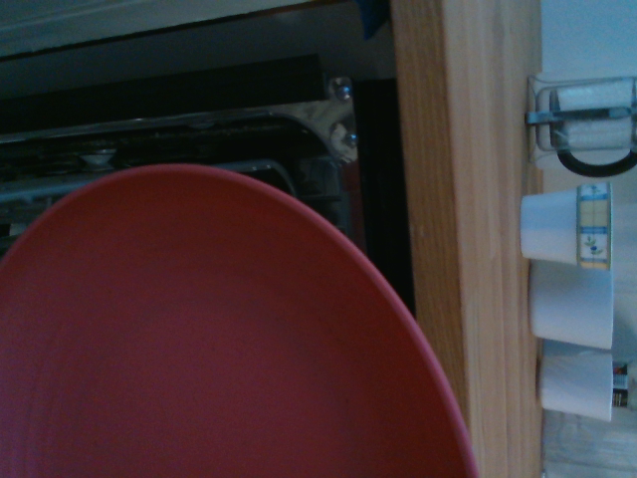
Point (428, 223) lies at roughly 309 millimetres from the camera.
In this image, the depth of point (32, 106) is roughly 422 millimetres.
Point (426, 137) has a depth from the camera of 299 millimetres.
